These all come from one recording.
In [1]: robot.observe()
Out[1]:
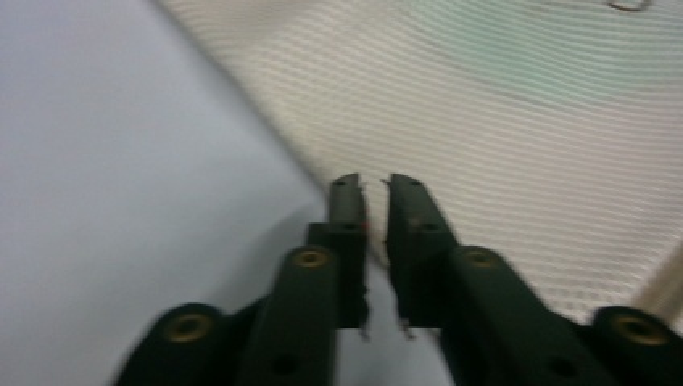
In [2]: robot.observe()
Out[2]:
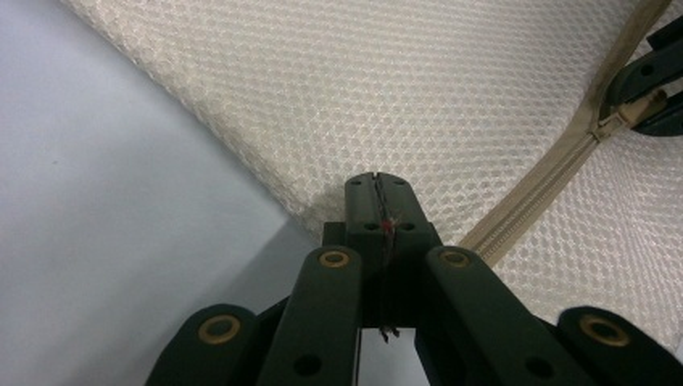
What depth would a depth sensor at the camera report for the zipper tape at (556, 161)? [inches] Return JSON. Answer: {"result_in": 5.2}
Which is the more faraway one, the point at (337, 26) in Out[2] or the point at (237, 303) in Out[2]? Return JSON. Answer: {"result": "point at (337, 26) in Out[2]"}
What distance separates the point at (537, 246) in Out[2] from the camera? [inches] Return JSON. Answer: {"result_in": 4.4}
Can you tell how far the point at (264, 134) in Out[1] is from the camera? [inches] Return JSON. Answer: {"result_in": 5.7}
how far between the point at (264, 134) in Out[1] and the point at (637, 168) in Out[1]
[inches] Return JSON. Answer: {"result_in": 6.4}
